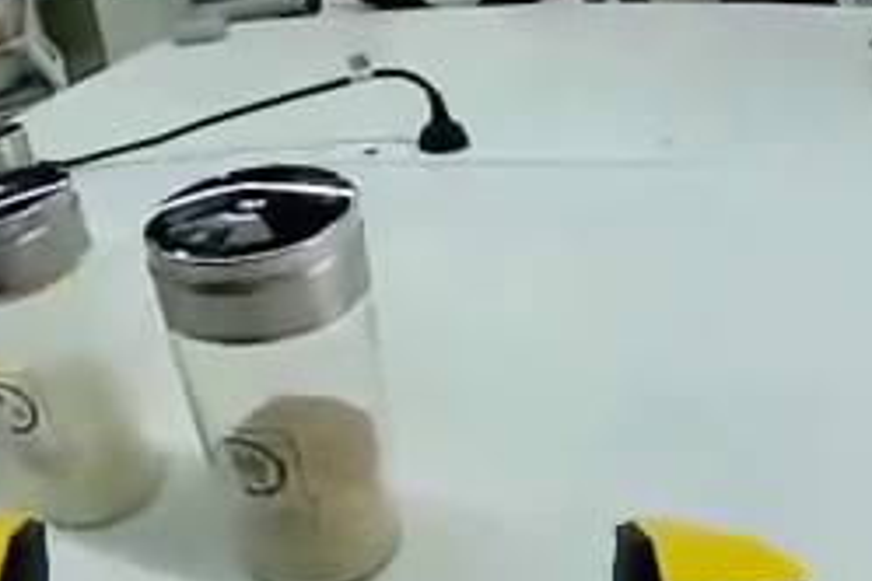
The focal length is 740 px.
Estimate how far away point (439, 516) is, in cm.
22.7
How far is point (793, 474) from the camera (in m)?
0.206
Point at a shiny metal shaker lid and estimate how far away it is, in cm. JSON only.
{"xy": [253, 250], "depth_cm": 15.9}
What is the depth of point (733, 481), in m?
0.212
